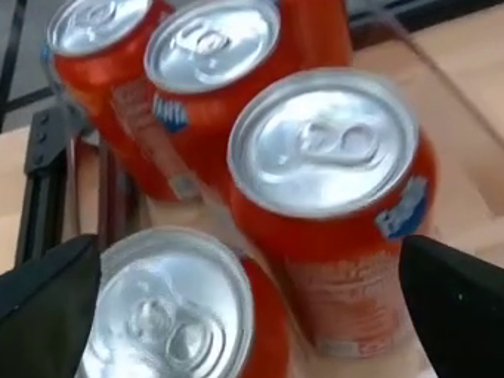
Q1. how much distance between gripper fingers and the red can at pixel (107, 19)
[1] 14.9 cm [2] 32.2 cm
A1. [1]

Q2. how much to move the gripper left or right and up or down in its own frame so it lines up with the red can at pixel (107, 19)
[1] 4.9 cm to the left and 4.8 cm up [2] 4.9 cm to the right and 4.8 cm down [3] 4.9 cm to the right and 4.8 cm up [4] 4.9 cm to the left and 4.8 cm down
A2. [1]

